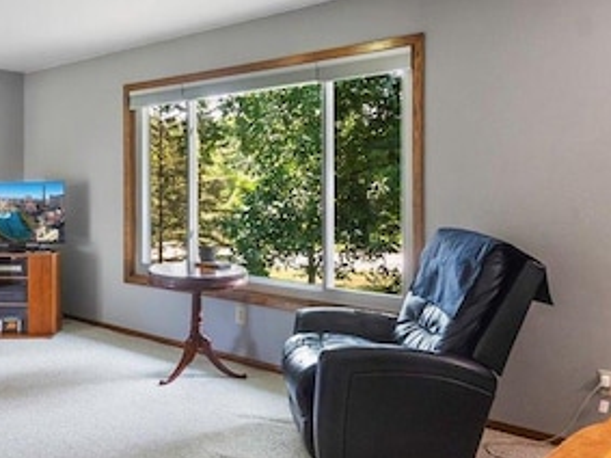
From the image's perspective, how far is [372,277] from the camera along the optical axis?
13.0 ft

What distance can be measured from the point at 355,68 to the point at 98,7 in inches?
61.8

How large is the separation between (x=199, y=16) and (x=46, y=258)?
91.7 inches

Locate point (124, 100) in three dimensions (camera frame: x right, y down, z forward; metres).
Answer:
(-1.44, -1.02, 4.85)

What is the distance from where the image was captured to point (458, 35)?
3.43m

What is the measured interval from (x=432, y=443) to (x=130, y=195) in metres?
3.01

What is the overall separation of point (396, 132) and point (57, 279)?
2909mm

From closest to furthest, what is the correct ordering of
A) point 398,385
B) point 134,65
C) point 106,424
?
point 398,385, point 106,424, point 134,65

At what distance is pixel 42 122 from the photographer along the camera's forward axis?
549 centimetres

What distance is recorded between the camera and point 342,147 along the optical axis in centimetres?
403

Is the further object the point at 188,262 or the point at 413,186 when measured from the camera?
the point at 188,262

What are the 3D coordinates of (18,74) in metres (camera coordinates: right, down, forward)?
(-2.72, -1.46, 5.57)

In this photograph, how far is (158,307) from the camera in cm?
482

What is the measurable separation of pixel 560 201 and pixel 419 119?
0.78 m

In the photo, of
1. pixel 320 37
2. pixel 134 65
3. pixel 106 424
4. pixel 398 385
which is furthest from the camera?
pixel 134 65

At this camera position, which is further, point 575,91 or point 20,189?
point 20,189

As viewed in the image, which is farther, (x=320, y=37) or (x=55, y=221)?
(x=55, y=221)

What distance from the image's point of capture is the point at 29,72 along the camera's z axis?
554 centimetres

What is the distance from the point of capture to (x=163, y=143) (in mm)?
4821

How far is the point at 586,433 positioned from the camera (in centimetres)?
207

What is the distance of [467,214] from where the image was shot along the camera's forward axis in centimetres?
350

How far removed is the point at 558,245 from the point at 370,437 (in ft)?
4.23

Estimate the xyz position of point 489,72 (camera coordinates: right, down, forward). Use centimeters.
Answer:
(87, -79, 337)
